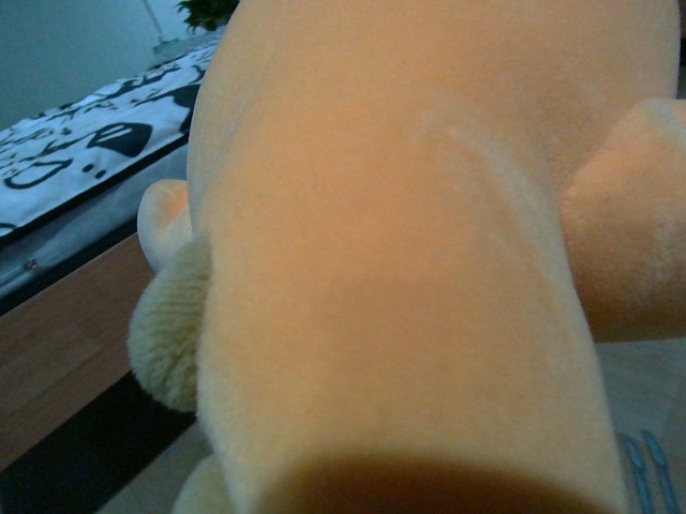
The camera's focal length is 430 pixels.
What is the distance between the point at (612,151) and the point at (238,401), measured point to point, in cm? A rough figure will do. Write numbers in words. Eight centimetres.
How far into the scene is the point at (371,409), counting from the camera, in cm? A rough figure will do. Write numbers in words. Seven centimetres.
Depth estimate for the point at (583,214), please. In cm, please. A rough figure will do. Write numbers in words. Eight centimetres.
